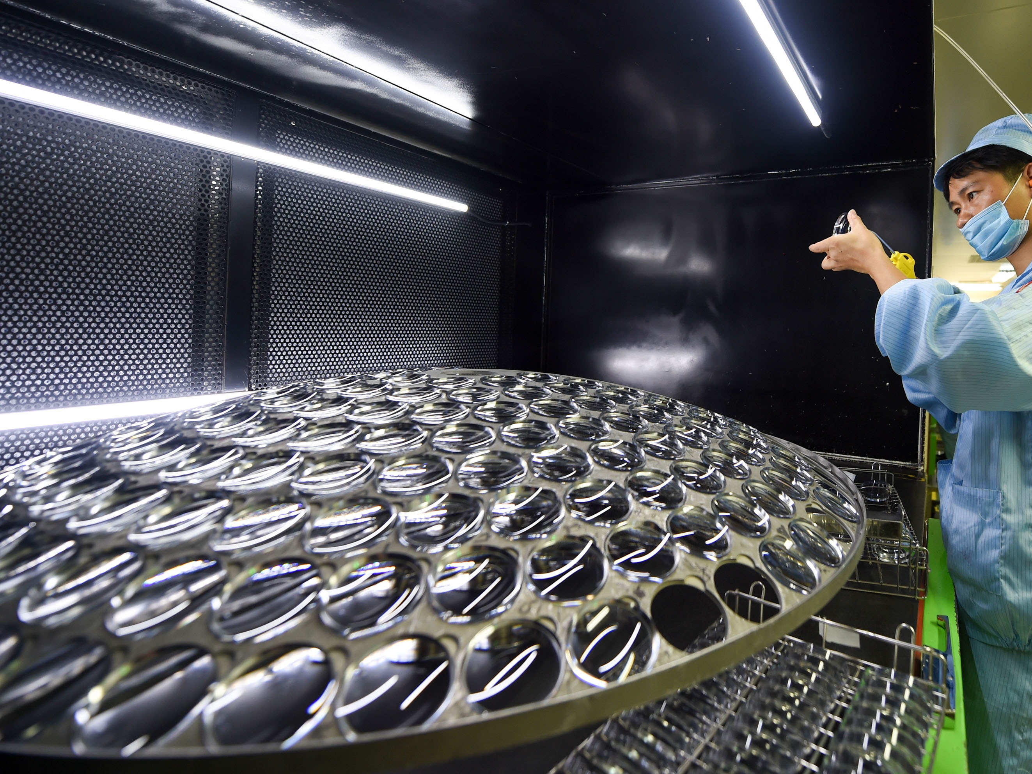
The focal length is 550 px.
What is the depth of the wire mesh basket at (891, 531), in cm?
133.8
